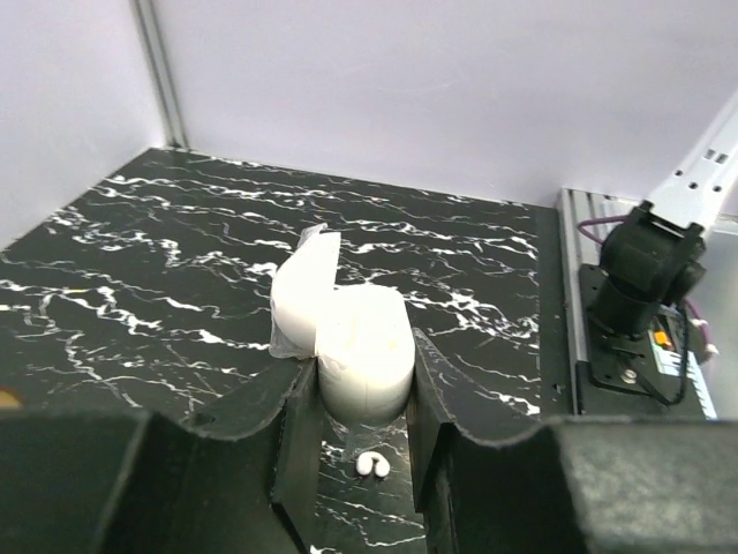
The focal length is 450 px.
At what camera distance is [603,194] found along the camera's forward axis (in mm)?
759

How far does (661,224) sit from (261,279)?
0.444 meters

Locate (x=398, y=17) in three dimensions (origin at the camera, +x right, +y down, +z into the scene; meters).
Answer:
(0.041, -0.390, 0.661)

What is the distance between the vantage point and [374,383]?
10.2cm

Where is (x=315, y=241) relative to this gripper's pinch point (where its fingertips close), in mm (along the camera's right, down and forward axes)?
(-15, -31, -14)

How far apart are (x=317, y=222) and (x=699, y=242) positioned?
46.4cm

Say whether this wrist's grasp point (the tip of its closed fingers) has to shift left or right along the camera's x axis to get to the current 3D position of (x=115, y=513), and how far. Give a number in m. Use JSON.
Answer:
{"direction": "left", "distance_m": 0.018}

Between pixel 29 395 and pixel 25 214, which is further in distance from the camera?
pixel 25 214

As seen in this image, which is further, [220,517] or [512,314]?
[512,314]

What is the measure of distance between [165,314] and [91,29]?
1.567ft

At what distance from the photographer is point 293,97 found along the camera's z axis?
0.778 m

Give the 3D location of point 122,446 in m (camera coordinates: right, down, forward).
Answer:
(-0.020, 0.013, 0.036)

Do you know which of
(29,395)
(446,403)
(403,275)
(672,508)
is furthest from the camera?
(403,275)

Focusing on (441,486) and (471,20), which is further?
(471,20)

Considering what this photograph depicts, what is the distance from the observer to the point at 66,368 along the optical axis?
0.461m

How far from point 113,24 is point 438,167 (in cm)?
57.4

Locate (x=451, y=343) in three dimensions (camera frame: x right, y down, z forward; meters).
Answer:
(0.091, 0.070, 0.505)

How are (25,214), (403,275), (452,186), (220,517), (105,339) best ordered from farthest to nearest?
(452,186) > (25,214) > (403,275) > (105,339) > (220,517)

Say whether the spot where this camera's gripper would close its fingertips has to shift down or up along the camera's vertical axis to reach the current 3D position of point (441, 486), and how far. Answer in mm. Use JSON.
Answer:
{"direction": "down", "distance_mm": 23}

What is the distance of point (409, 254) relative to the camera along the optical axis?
0.620 m

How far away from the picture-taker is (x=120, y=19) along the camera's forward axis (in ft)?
2.337

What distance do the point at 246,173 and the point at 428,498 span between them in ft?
2.427

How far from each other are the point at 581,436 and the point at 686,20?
0.764 metres

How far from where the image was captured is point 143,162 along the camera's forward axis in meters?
0.792

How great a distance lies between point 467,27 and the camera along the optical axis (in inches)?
25.46

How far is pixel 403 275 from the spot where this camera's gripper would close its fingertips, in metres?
0.442

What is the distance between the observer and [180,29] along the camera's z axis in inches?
29.42
